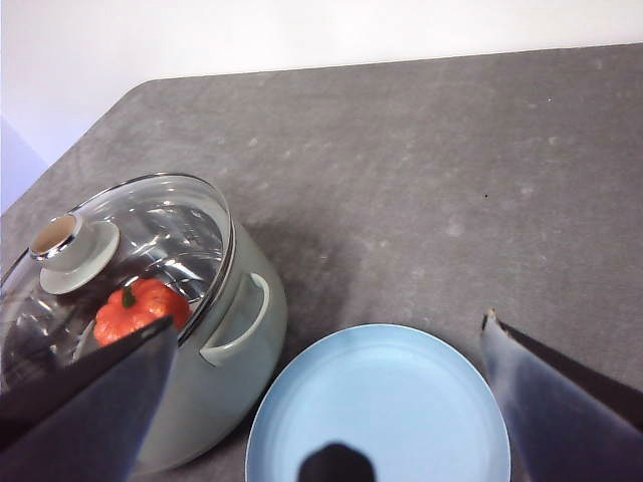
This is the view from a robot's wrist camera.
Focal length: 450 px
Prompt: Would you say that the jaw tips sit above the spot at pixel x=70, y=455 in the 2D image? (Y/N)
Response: Y.

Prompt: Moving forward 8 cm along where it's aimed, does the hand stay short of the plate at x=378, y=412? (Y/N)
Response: Y.

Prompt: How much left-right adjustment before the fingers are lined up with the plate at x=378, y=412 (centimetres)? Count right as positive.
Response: 4

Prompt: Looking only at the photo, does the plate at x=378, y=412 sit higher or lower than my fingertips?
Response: Lower.

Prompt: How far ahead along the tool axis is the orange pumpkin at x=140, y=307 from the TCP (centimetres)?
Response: 22

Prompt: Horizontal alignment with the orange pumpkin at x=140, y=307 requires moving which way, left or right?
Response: left

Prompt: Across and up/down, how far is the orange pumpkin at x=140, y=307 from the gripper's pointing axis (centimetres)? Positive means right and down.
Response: (-16, 12)

